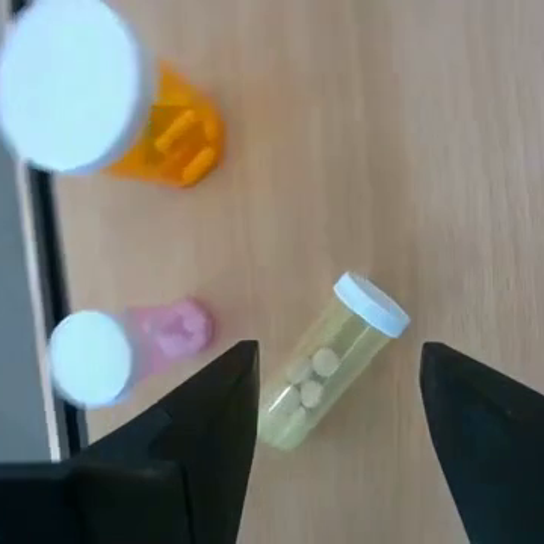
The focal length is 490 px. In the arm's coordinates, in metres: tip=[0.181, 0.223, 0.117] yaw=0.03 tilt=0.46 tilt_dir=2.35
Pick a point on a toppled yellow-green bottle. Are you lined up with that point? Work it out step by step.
Toppled yellow-green bottle: at (328, 361)
Spot straight below the gripper: (378, 334)
Gap right in the image: about -0.021 m
Gap up in the image: about -0.013 m
Image right, in the arm's axes = (cos(yaw), sin(yaw)) = (cos(0.03), sin(0.03)) = (1.000, 0.030)
Image up, in the arm's axes = (-sin(yaw), cos(yaw)) = (-0.030, 1.000)
Move = gap right * image right + gap up * image up = -0.021 * (1.000, 0.030) + (-0.013) * (-0.030, 1.000) = (-0.021, -0.014) m
Target = tip + move = (0.181, 0.223) + (-0.021, -0.014) = (0.160, 0.209) m
Length of the move = sqrt((-0.021)^2 + (-0.014)^2) = 0.025 m
Lined up (within 0.02 m)? 0.025 >= 0.02, so no
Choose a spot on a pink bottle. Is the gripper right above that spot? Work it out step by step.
Pink bottle: at (126, 345)
Spot straight below the gripper: (378, 334)
Gap right in the image: about -0.060 m
Gap up in the image: about 0.001 m
Image right, in the arm's axes = (cos(yaw), sin(yaw)) = (cos(0.03), sin(0.03)) = (1.000, 0.030)
Image up, in the arm's axes = (-sin(yaw), cos(yaw)) = (-0.030, 1.000)
Move = gap right * image right + gap up * image up = -0.060 * (1.000, 0.030) + 0.001 * (-0.030, 1.000) = (-0.060, -0.001) m
Target = tip + move = (0.181, 0.223) + (-0.060, -0.001) = (0.121, 0.222) m
Length of the move = sqrt((-0.060)^2 + (-0.001)^2) = 0.060 m
Lined up (within 0.02 m)? 0.060 >= 0.02, so no
